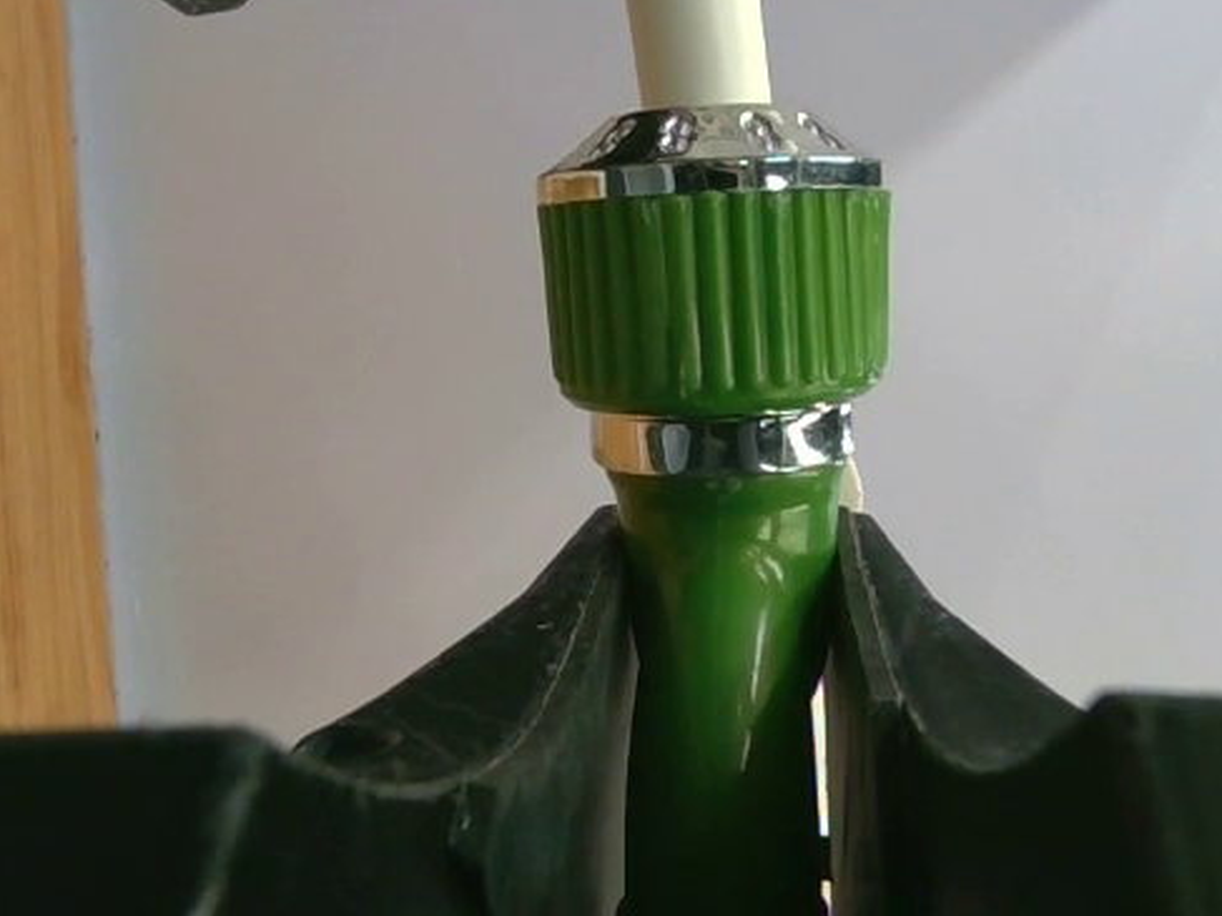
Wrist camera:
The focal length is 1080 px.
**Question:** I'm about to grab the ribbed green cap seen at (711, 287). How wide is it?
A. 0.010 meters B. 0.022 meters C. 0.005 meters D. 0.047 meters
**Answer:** B. 0.022 meters

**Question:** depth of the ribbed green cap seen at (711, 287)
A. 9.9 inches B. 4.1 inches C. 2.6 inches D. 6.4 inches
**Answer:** B. 4.1 inches

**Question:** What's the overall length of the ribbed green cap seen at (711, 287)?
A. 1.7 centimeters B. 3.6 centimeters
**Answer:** B. 3.6 centimeters

